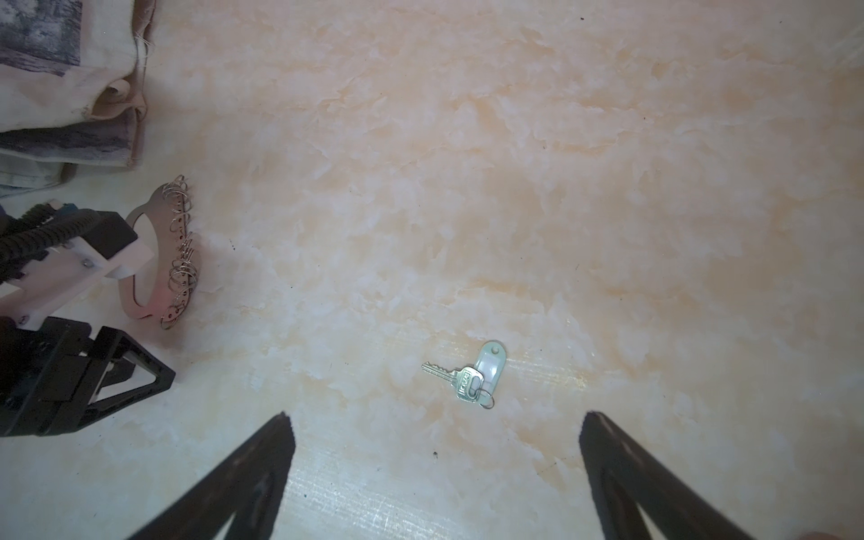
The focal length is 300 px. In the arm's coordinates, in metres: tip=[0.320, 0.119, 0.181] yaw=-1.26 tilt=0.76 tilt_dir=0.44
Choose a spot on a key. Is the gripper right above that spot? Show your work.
Key: pixel (460, 380)
Spot straight below the gripper: (459, 385)
Gap right in the image ~ 0.000 m
Gap up in the image ~ 0.004 m
Image right, in the arm's axes = (cos(yaw), sin(yaw)) = (cos(-1.26), sin(-1.26)) = (0.306, -0.952)
Image up, in the arm's axes = (-sin(yaw), cos(yaw)) = (0.952, 0.306)
Move = gap right * image right + gap up * image up = 0.000 * (0.306, -0.952) + 0.004 * (0.952, 0.306) = (0.004, 0.001) m
Goal = tip + move = (0.320, 0.119) + (0.004, 0.001) = (0.324, 0.120) m
Distance to move = sqrt(0.004**2 + 0.001**2) = 0.004 m
Lined up (within 0.02 m)? 0.004 < 0.02, so yes
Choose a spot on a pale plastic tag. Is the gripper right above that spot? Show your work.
Pale plastic tag: pixel (491, 364)
Spot straight below the gripper: (459, 385)
Gap right in the image ~ 0.027 m
Gap up in the image ~ 0.016 m
Image right, in the arm's axes = (cos(yaw), sin(yaw)) = (cos(-1.26), sin(-1.26)) = (0.306, -0.952)
Image up, in the arm's axes = (-sin(yaw), cos(yaw)) = (0.952, 0.306)
Move = gap right * image right + gap up * image up = 0.027 * (0.306, -0.952) + 0.016 * (0.952, 0.306) = (0.023, -0.021) m
Goal = tip + move = (0.320, 0.119) + (0.023, -0.021) = (0.343, 0.098) m
Distance to move = sqrt(0.023**2 + (-0.021)**2) = 0.031 m
Lined up (within 0.02 m)? 0.031 >= 0.02, so no
